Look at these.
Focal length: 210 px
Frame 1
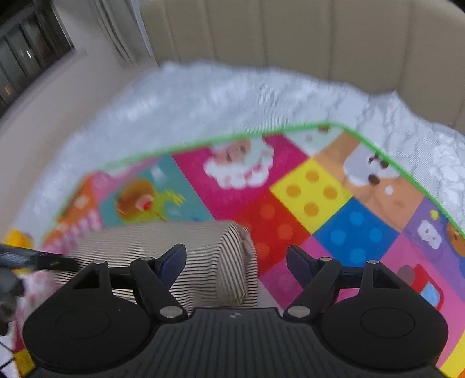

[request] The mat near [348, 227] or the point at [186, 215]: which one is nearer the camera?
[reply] mat near [348, 227]
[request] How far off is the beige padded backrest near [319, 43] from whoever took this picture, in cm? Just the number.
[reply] 39.3
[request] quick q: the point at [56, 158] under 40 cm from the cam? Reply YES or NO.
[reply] NO.
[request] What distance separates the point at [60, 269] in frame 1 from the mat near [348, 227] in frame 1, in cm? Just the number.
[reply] 36.7
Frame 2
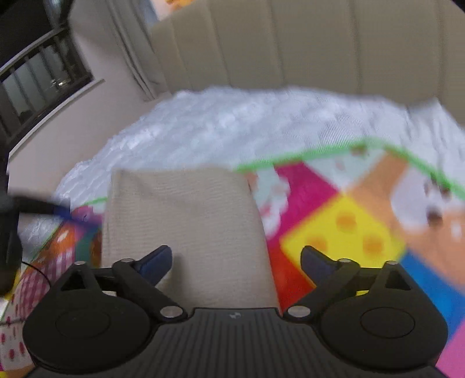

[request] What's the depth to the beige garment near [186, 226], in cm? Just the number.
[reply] 16.4
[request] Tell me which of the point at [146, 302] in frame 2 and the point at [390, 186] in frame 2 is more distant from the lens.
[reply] point at [390, 186] in frame 2
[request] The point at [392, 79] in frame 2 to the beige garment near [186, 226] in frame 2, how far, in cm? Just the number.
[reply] 43.2
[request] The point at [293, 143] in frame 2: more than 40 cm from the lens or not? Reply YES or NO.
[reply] NO.
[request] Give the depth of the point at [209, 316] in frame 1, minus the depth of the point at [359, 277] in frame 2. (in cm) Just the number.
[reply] -2.0
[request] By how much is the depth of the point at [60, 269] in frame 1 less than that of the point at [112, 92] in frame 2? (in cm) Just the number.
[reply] 105.6
